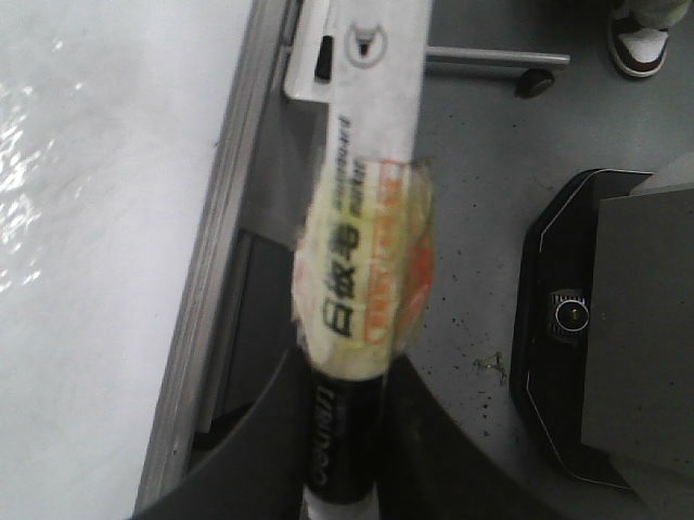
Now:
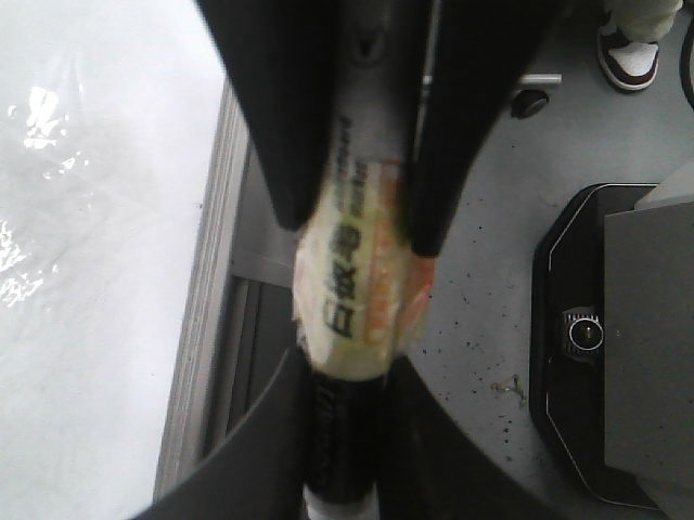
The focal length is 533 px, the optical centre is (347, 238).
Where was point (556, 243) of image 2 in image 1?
[550, 225]
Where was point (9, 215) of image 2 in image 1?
[16, 133]
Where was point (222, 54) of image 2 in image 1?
moved
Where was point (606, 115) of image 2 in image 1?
[610, 100]
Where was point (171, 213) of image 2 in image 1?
[186, 150]
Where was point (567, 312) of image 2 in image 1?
[554, 293]
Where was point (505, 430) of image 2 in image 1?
[485, 406]
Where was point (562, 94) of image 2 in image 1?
[568, 76]
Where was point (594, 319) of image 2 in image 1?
[581, 301]
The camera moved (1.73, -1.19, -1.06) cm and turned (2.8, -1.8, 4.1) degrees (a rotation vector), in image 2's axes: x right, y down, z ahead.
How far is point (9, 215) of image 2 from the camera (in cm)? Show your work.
In image 1: (16, 133)
Lens distortion: small
Corrected for the turn = (16, 133) rotated by (-2.8, 1.8, -4.1) degrees = (36, 184)
Parallax in y = 184 - 215 = -31 px
Pixels from centre = 184 - 238 = -54 px
Depth = (focal length · move down - pixels from centre · move ahead) / parallax = (533 · (-1.19) - (-54) · (-1.06)) / (-31) = (-634.27 - 57.24) / (-31) = -691.51 / (-31) = 22.3 cm
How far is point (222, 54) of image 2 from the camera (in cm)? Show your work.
In image 1: it moved, so can't triangulate
Depth ≈ 7.5 cm
